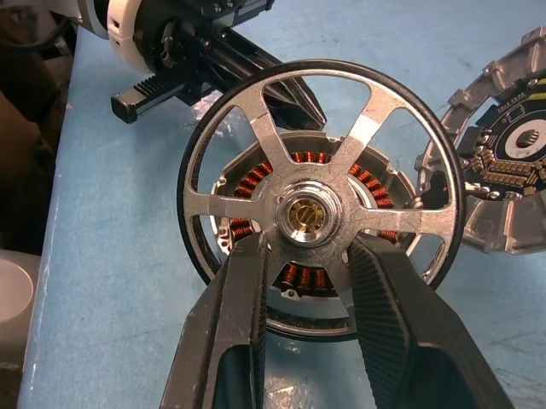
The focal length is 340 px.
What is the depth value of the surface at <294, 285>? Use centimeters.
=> About 11.5 cm.
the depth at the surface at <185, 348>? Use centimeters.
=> Around 6.0 cm.
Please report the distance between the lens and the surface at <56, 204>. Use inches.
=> It's about 8.1 in away.
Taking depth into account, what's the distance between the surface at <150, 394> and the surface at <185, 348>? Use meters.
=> Roughly 0.112 m.
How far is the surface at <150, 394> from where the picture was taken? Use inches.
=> Close to 5.8 in.
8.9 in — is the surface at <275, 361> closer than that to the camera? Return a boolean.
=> True
